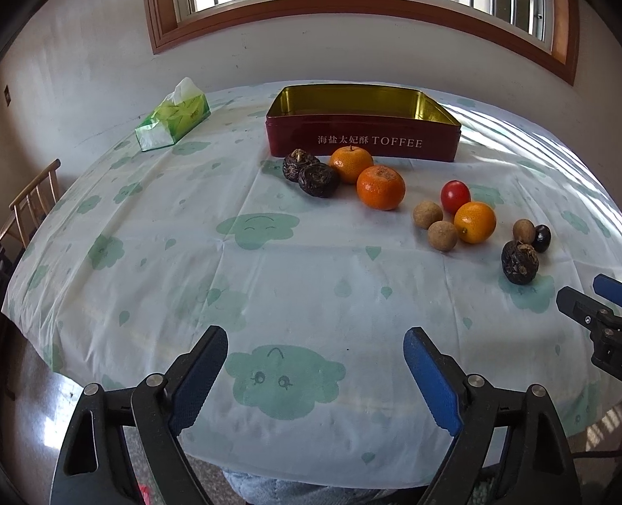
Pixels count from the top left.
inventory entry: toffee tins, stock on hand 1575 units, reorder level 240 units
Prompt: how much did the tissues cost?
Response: can't tell from the photo

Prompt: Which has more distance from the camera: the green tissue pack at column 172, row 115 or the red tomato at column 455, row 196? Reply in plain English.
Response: The green tissue pack is the farther one.

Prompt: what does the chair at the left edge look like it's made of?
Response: it looks like it's made of wood.

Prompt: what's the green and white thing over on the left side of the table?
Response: it's a pack of tissues with one sticking out the top.

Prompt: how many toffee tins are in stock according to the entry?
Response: 1575 units

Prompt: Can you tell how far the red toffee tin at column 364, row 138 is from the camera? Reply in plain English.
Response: Approximately 25.7 centimeters.

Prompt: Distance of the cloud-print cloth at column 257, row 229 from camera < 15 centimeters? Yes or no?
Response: No.

